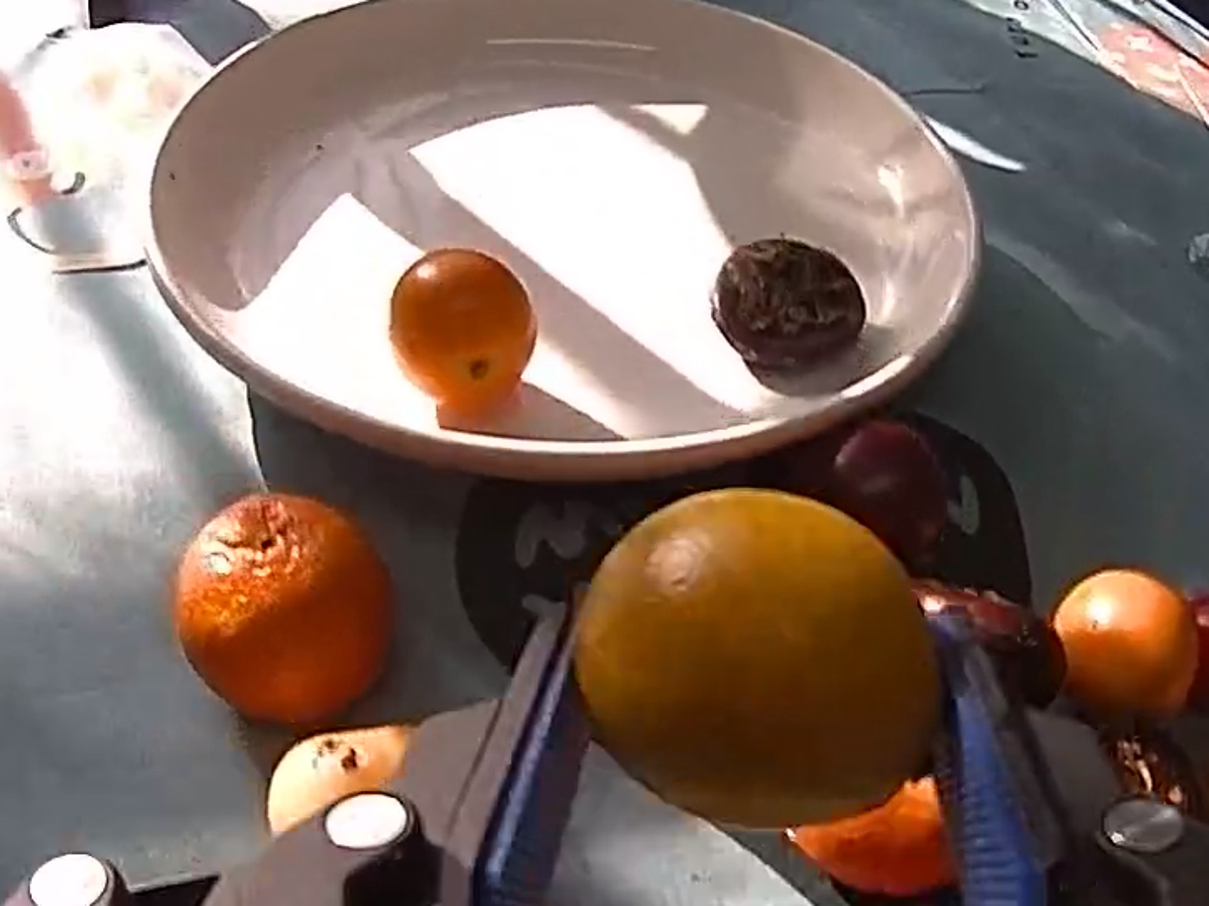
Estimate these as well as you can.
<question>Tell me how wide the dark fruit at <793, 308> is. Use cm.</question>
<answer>4.2 centimetres</answer>
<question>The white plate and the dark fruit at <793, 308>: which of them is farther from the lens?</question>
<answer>the white plate</answer>
